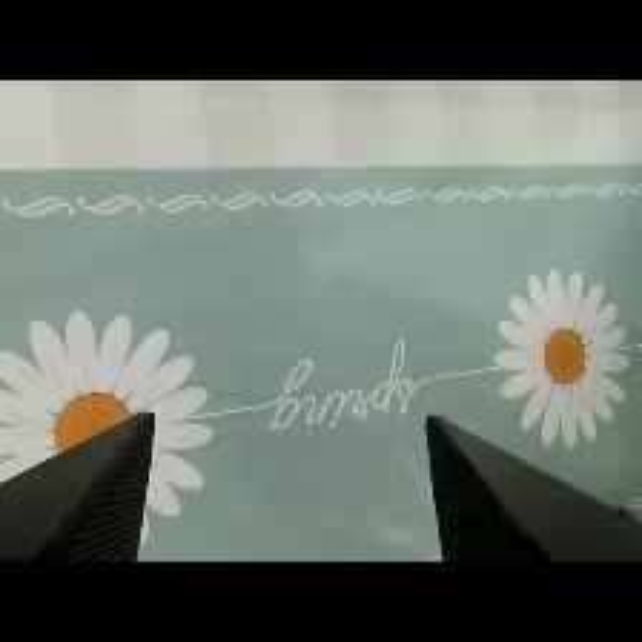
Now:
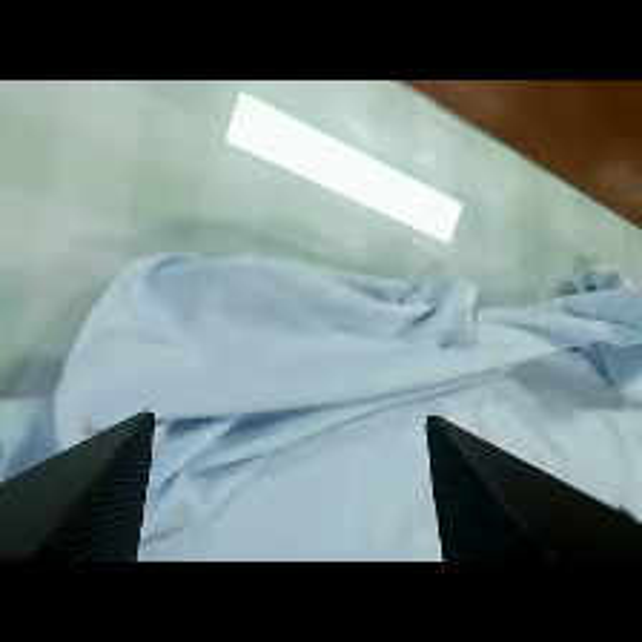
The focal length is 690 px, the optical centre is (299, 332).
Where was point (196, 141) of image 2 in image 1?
out of view
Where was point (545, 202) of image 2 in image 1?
out of view
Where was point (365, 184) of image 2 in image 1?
out of view
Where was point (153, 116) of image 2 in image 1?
out of view
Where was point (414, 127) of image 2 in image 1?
out of view
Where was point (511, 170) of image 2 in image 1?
out of view
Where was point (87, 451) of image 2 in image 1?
on the gripper
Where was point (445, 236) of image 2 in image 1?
out of view
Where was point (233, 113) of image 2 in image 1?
out of view
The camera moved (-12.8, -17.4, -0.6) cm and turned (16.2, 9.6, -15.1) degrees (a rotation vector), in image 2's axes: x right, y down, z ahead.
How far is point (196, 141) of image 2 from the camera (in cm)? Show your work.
Same point in image 1: out of view, so can't triangulate
Depth by eye ≈ 36.5 cm
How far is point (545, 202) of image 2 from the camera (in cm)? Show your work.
Same point in image 1: out of view, so can't triangulate
Depth by eye ≈ 55.0 cm
